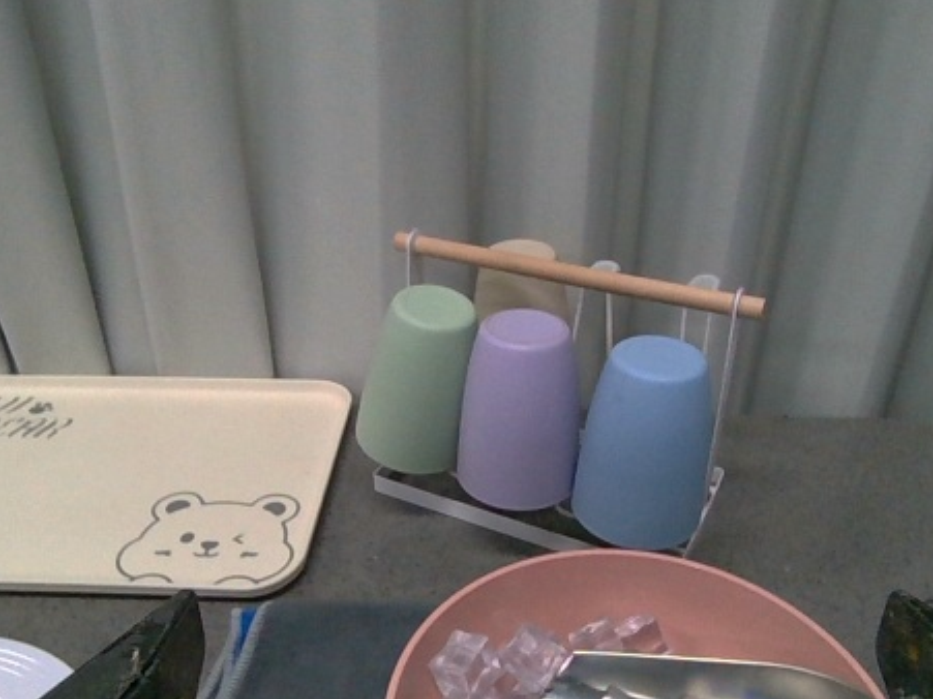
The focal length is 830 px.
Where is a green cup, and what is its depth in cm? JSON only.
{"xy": [406, 429], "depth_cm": 52.7}
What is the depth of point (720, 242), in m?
0.65
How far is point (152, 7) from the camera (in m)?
0.55
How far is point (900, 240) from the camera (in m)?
0.64
